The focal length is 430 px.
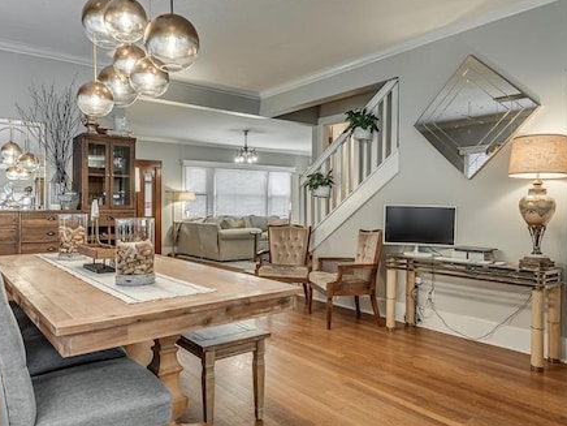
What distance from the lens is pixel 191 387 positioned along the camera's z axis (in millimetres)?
2693

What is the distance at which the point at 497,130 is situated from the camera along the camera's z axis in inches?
150

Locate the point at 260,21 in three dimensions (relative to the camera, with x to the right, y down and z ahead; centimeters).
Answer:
(-20, -164, 368)

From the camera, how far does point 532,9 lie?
3.55m

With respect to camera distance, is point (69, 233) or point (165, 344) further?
point (69, 233)

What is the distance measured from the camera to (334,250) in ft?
17.1

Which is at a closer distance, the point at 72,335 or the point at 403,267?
the point at 72,335

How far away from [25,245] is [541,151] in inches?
167

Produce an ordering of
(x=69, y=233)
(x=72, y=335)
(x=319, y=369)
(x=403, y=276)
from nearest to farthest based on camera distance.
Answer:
(x=72, y=335)
(x=69, y=233)
(x=319, y=369)
(x=403, y=276)

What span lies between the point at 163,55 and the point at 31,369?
1.43 metres

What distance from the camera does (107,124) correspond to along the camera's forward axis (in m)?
4.88

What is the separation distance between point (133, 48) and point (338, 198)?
335 centimetres

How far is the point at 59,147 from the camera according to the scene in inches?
167

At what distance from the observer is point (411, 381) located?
9.71 ft

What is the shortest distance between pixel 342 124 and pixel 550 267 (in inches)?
149

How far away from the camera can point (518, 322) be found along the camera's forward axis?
370cm

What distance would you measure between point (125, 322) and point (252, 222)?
8490mm

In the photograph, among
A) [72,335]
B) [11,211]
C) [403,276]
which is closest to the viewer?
[72,335]

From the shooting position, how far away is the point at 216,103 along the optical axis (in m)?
5.63

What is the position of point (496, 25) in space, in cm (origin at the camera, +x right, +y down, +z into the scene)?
(174, -156, 376)

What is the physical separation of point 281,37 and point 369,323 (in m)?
2.85

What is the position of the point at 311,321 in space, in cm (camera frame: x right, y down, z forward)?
(26, 105, 434)
